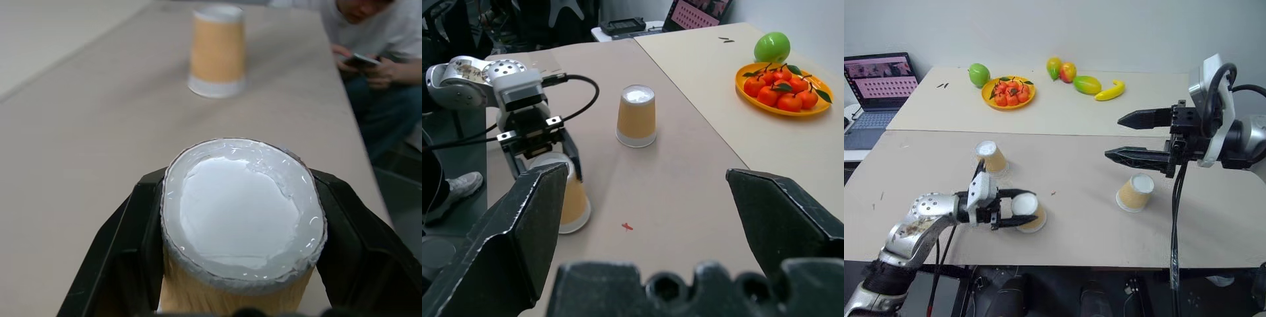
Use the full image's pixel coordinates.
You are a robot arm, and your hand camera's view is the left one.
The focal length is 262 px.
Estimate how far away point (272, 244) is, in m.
0.06
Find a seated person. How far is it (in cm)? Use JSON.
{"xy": [373, 40], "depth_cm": 90.5}
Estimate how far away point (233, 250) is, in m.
0.06
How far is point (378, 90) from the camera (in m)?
0.86
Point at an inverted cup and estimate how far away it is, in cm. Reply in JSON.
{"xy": [217, 51], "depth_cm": 27.1}
